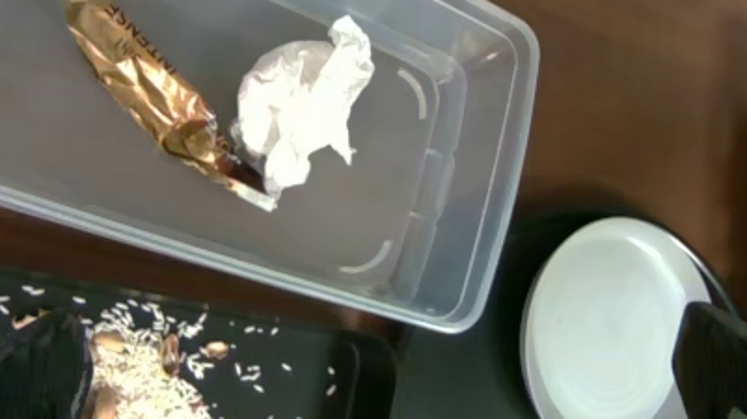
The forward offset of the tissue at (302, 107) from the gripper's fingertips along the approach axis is 25.6 cm.
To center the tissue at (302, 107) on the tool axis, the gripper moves 5.0 cm left and 7.7 cm down.
